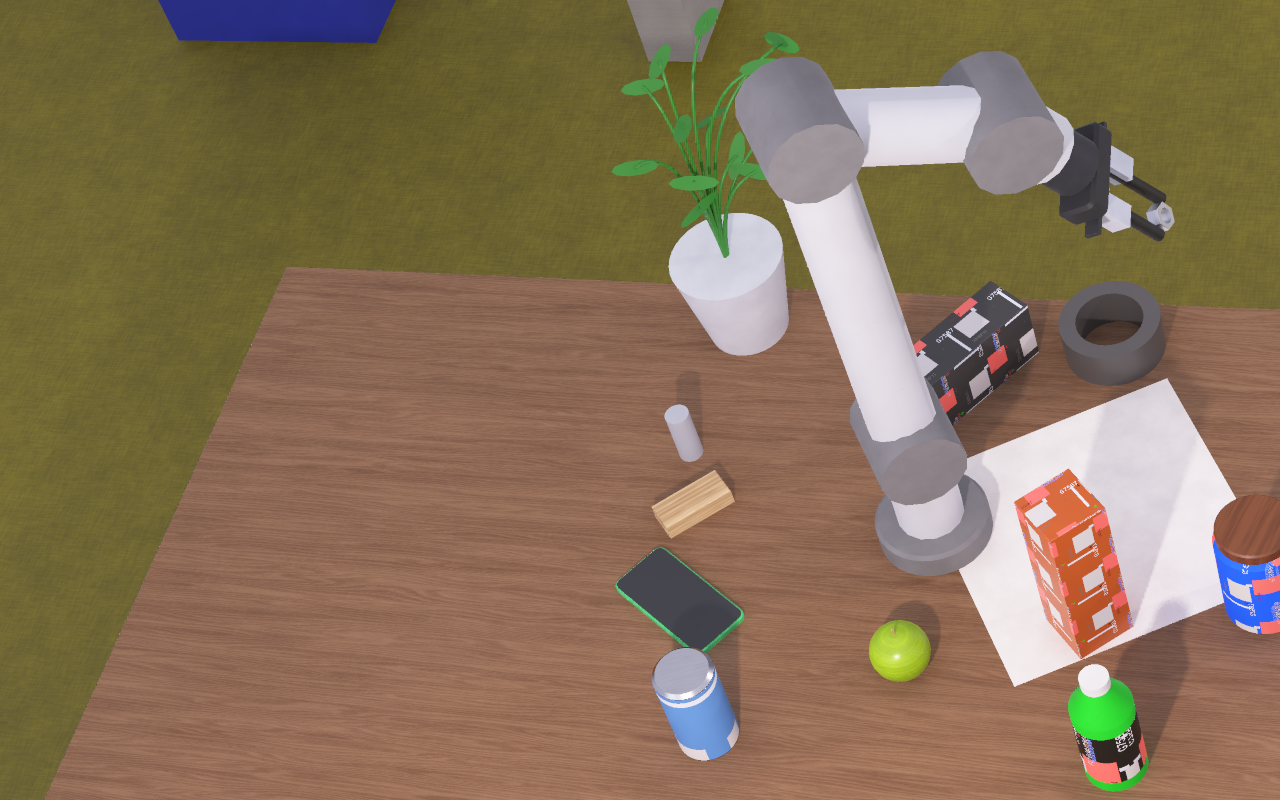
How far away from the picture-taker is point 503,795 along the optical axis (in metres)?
3.286

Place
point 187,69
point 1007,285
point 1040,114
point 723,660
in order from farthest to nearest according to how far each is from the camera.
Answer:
point 187,69, point 1007,285, point 723,660, point 1040,114

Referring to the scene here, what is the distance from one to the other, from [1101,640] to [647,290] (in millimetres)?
792

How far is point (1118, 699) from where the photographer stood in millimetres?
3012

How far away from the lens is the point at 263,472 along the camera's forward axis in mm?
3683

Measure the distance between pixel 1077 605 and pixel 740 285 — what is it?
598 millimetres

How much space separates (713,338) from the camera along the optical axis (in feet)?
11.809

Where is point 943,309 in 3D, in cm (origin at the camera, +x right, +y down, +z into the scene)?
(35.1, -10.5, 356.8)

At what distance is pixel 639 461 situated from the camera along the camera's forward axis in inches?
139.34

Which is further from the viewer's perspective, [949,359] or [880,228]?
[880,228]

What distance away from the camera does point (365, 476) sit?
3.635 meters

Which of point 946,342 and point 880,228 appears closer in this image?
point 946,342

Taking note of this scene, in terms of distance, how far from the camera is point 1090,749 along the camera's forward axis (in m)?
3.046

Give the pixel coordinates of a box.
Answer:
(976,349)

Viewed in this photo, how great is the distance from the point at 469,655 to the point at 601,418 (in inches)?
13.67

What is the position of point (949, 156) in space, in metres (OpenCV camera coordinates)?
(0.294, -0.231, 2.930)

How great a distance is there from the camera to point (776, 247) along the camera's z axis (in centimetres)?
353.0

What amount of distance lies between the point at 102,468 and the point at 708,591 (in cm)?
161.8
